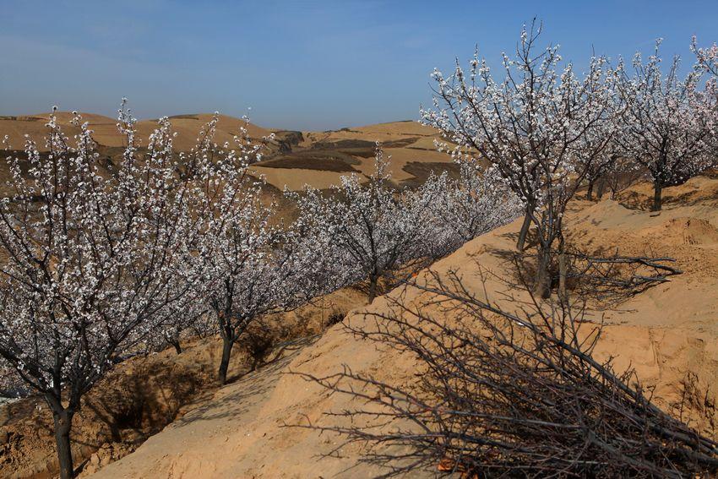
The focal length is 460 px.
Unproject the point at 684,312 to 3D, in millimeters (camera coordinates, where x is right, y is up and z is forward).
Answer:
(5351, -1208, 7496)

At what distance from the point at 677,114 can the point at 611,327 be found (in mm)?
14414

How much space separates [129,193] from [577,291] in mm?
9485

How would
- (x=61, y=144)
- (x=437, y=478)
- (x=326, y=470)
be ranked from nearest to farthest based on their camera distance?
(x=437, y=478), (x=326, y=470), (x=61, y=144)

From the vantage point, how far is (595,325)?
23.6 feet

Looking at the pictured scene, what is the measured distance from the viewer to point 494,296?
8.90 m

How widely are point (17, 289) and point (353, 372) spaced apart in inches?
463

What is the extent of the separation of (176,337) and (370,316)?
10.9 metres

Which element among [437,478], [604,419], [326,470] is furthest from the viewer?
[326,470]

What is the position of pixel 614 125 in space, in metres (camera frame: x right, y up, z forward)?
(6.00, 2.68, 10.70)

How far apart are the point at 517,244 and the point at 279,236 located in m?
8.89

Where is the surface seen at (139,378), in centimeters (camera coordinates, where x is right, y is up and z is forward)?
(-650, -411, 1353)

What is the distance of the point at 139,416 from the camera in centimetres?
1296

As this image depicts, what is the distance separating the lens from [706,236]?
12.1 meters

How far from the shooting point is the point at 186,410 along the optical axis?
12523 millimetres

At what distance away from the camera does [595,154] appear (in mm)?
8453

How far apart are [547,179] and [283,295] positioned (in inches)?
409

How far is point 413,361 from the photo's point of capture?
6852mm

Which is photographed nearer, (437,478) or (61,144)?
(437,478)

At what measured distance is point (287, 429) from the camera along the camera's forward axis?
6.65 m

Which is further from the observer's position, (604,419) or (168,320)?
(168,320)

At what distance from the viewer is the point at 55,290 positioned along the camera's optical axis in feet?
27.8

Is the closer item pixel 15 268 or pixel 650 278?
pixel 650 278
